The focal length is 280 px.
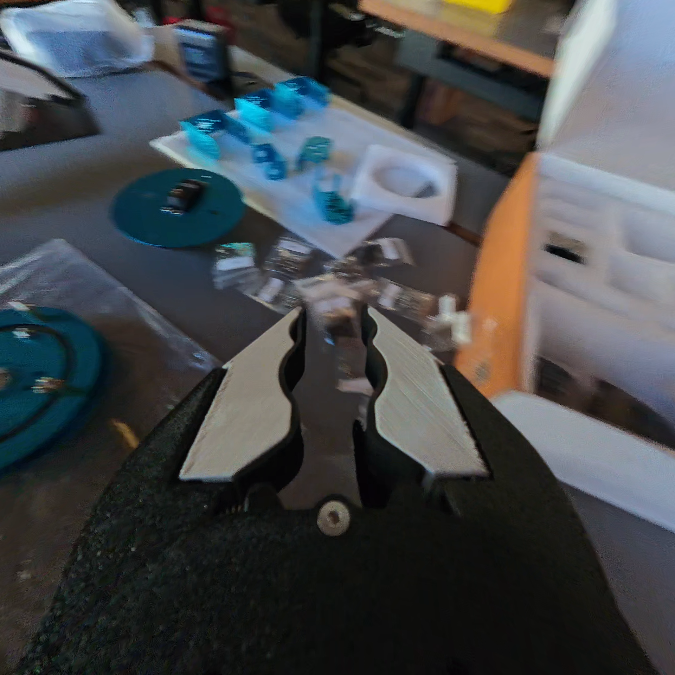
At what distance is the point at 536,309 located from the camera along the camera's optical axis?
20.1 centimetres

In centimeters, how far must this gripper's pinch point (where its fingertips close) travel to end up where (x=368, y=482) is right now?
12.6

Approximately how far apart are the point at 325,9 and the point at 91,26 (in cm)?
141.3

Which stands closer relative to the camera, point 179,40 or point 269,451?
point 269,451

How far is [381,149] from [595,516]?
1.453ft

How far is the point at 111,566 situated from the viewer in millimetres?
49

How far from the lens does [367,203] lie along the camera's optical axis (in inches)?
13.41

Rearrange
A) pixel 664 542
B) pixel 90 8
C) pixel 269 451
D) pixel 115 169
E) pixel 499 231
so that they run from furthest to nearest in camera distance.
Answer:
pixel 90 8 → pixel 115 169 → pixel 499 231 → pixel 664 542 → pixel 269 451

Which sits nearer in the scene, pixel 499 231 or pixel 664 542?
pixel 664 542

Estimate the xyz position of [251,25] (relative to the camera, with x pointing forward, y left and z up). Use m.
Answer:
(2.905, 0.878, 3.204)

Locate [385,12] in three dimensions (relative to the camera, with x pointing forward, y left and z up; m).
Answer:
(0.873, -0.149, 1.002)

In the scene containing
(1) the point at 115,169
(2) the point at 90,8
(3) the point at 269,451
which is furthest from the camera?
(2) the point at 90,8

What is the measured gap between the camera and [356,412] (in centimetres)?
22.2

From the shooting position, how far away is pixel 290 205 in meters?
0.336

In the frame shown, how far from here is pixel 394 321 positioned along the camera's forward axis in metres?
0.269

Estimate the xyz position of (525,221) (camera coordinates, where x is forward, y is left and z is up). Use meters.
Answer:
(0.226, -0.150, 0.092)

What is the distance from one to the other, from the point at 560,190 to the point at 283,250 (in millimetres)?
293

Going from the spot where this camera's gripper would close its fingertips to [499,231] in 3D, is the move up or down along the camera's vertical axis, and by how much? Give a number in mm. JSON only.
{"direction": "up", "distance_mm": 91}

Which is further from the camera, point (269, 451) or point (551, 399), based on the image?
point (551, 399)

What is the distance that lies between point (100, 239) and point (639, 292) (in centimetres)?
49.3

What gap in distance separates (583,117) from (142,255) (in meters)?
0.498

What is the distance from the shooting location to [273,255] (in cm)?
29.7

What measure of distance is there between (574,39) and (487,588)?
1.820 feet

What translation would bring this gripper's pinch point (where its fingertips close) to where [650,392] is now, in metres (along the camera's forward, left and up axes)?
(0.057, -0.232, -0.056)

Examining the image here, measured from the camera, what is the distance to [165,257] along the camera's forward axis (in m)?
0.282

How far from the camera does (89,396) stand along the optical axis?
188 millimetres

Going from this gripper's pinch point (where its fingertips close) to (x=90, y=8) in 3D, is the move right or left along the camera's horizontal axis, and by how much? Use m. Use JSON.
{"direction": "left", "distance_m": 0.374}
